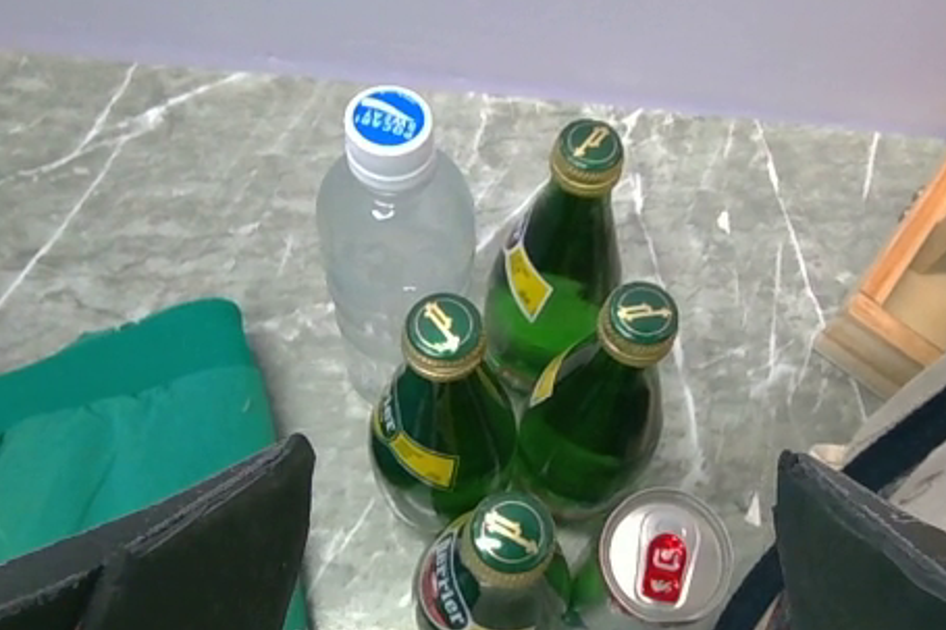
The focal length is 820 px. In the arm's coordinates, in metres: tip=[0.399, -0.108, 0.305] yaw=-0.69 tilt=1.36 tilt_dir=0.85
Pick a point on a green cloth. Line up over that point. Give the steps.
Green cloth: at (82, 429)
Going straight down, the gripper lands at: (485, 611)
Gap right in the picture ≈ -0.183 m
Gap up in the picture ≈ 0.088 m
Picture right, in the arm's axes = (cos(yaw), sin(yaw)) = (cos(-0.69), sin(-0.69)) = (0.771, -0.637)
Picture up, in the arm's axes = (-sin(yaw), cos(yaw)) = (0.637, 0.771)
Move = gap right · picture right + gap up · picture up = -0.183 · (0.771, -0.637) + 0.088 · (0.637, 0.771) = (-0.085, 0.184) m
New position = tip + move = (0.399, -0.108) + (-0.085, 0.184) = (0.314, 0.076) m
Length of the move = √((-0.085)² + 0.184²) = 0.203 m
Lined up before moving (within 0.02 m)? 0.203 ≥ 0.02, so no
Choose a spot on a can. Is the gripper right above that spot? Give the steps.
Can: at (662, 562)
Going straight down, the gripper lands at: (485, 611)
Gap right in the picture ≈ 0.065 m
Gap up in the picture ≈ 0.023 m
Picture right, in the arm's axes = (cos(yaw), sin(yaw)) = (cos(-0.69), sin(-0.69)) = (0.771, -0.637)
Picture up, in the arm's axes = (-sin(yaw), cos(yaw)) = (0.637, 0.771)
Move = gap right · picture right + gap up · picture up = 0.065 · (0.771, -0.637) + 0.023 · (0.637, 0.771) = (0.065, -0.024) m
New position = tip + move = (0.399, -0.108) + (0.065, -0.024) = (0.464, -0.132) m
Length of the move = √(0.065² + (-0.024)²) = 0.069 m
Lined up (within 0.02 m)? 0.069 ≥ 0.02, so no
